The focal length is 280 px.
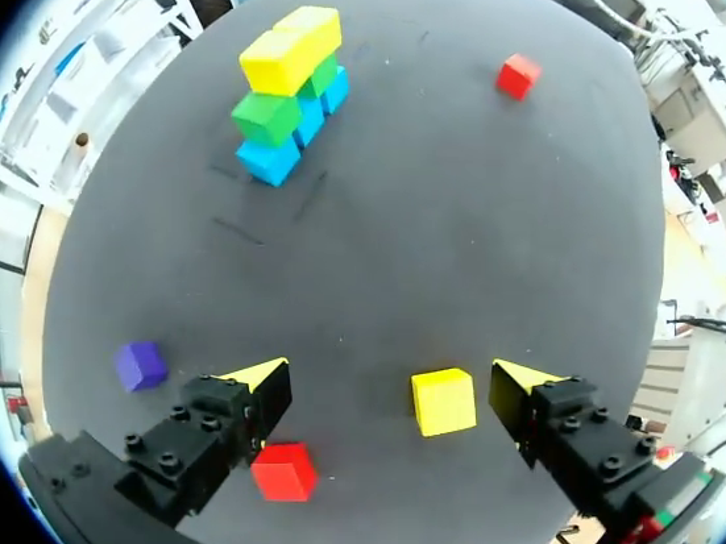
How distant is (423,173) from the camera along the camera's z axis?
0.606 feet

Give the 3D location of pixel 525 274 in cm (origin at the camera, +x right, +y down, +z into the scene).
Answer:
(11.1, 0.3, 16.8)

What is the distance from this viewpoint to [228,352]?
0.562ft

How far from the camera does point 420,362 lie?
0.536 feet

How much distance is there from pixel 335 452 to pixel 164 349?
0.500 feet

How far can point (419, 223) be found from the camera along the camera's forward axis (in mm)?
178

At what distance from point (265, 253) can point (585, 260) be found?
241 mm

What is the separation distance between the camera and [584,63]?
0.682 ft

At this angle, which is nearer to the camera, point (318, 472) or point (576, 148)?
point (318, 472)

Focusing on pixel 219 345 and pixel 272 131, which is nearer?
pixel 272 131

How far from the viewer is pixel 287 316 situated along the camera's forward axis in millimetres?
173

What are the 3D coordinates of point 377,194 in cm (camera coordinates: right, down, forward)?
(0.9, -5.3, 18.4)

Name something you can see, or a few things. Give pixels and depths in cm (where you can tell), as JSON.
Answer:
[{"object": "purple cube", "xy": [141, 365]}, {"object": "loose yellow cube", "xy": [443, 401], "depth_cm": 13.1}, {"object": "red cube", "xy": [283, 470], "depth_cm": 12.8}]

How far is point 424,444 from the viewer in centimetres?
15.4

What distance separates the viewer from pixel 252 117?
135mm

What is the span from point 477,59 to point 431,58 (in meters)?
0.052

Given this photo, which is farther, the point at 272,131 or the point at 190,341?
the point at 190,341

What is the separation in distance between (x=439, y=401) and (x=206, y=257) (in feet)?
0.601
